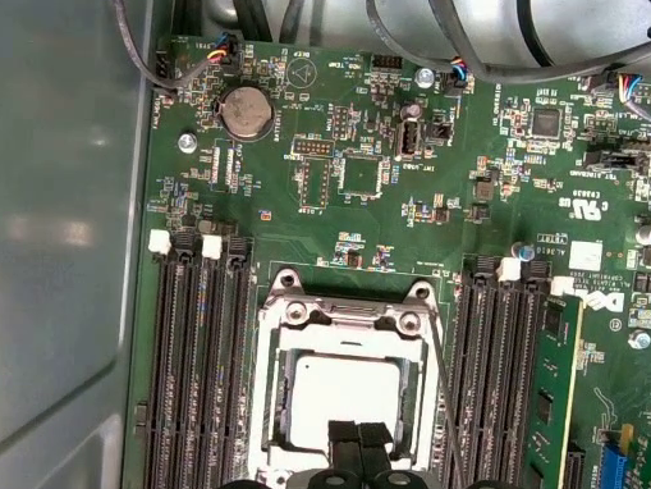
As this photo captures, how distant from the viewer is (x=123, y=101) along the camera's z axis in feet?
0.61

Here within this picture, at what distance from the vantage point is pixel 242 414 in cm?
21.4

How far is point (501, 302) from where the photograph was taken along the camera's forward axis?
0.21 m

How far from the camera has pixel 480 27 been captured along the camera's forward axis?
21.8 centimetres

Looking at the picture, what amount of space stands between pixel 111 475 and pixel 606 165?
242 mm

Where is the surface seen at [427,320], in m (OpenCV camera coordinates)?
(0.042, 0.031, 0.207)

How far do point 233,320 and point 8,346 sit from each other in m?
0.09

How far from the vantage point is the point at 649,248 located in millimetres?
208

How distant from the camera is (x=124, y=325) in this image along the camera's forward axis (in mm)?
206

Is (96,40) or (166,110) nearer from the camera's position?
(96,40)

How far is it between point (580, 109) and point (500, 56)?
0.04m

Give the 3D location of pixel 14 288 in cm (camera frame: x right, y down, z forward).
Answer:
(-8.1, 1.1, 13.0)

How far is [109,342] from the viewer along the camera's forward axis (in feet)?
0.64

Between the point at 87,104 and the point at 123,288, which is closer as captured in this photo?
the point at 87,104

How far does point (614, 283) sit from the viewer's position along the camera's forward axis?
0.21 meters

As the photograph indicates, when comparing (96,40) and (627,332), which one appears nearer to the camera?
(96,40)

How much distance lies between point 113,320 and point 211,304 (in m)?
0.04

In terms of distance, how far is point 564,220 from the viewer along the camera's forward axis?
210mm

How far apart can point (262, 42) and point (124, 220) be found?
3.59 inches

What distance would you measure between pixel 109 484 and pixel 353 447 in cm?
13.8

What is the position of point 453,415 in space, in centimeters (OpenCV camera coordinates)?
(5.3, 7.0, 21.1)
